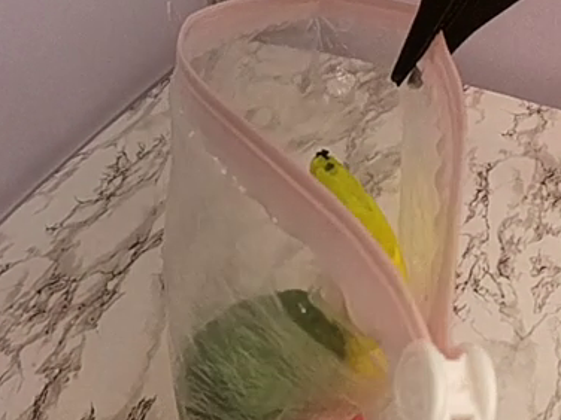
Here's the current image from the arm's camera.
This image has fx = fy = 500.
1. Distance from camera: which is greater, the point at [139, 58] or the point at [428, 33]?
The point at [139, 58].
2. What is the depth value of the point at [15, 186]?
Approximately 23.6 in.
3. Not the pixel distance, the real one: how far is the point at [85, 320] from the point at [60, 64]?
Approximately 13.7 in.
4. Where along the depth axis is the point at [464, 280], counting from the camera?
Approximately 17.5 in.
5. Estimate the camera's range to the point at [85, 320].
Approximately 18.0 in.
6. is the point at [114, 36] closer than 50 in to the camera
Yep.
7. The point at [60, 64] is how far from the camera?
Approximately 23.7 in.
